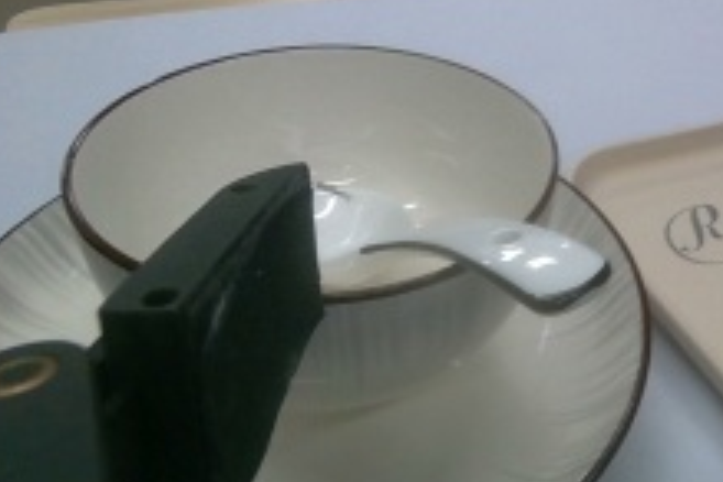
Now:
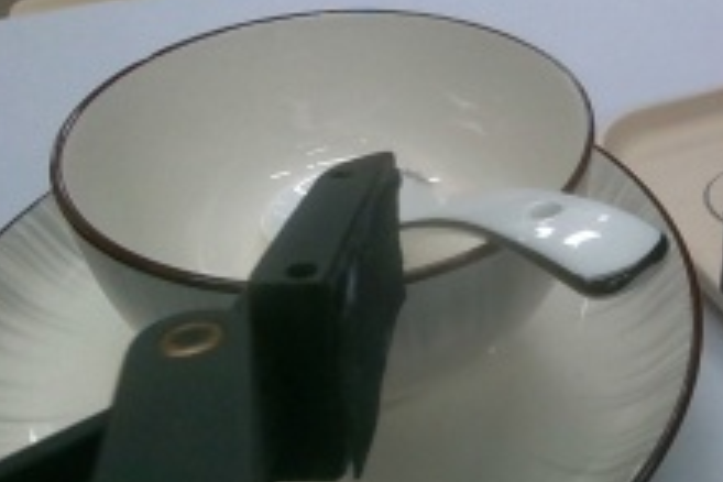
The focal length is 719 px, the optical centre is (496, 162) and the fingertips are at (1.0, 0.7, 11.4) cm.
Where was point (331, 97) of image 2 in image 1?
[322, 125]
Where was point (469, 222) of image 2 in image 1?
[440, 245]
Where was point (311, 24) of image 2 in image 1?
[306, 58]
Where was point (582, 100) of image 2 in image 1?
[548, 137]
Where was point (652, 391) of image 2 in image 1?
[603, 407]
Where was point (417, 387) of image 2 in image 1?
[386, 396]
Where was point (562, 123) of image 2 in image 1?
[528, 158]
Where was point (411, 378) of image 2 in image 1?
[379, 387]
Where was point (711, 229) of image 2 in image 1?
[667, 261]
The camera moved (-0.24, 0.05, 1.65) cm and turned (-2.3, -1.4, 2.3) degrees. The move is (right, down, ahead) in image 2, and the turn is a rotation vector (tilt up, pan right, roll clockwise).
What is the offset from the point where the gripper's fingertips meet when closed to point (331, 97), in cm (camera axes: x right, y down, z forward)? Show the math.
In image 1: (322, 125)
Lens distortion: small
With the camera's turn undone = (322, 125) rotated by (2.3, 1.4, -2.3) degrees = (338, 103)
Parallax in x = 338 - 331 = 7 px, too small to triangulate
Depth by eye: about 20.9 cm
Right of the camera = (x - centre x) * depth / focal length = (331 - 496) * 20.9 / 719 = -4.8 cm
Down from the camera = (y - centre y) * depth / focal length = (97 - 162) * 20.9 / 719 = -1.9 cm
Offset = (right, down, depth) - fingertips = (-4.8, -1.9, 20.9) - (1.0, 0.7, 11.4) = (-5.8, -2.6, 9.5) cm
Between the fingers? no
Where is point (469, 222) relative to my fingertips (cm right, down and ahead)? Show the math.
In image 1: (440, 245)
Lens distortion: small
With the camera's turn undone = (440, 245) rotated by (2.3, 1.4, -2.3) degrees = (461, 218)
Parallax in x = 461 - 469 = -8 px, too small to triangulate
Depth by eye: about 12.9 cm
Right of the camera = (x - centre x) * depth / focal length = (469 - 496) * 12.9 / 719 = -0.5 cm
Down from the camera = (y - centre y) * depth / focal length = (222 - 162) * 12.9 / 719 = 1.1 cm
Offset = (right, down, depth) - fingertips = (-0.5, 1.1, 12.9) - (1.0, 0.7, 11.4) = (-1.5, 0.4, 1.5) cm
Between the fingers? maybe
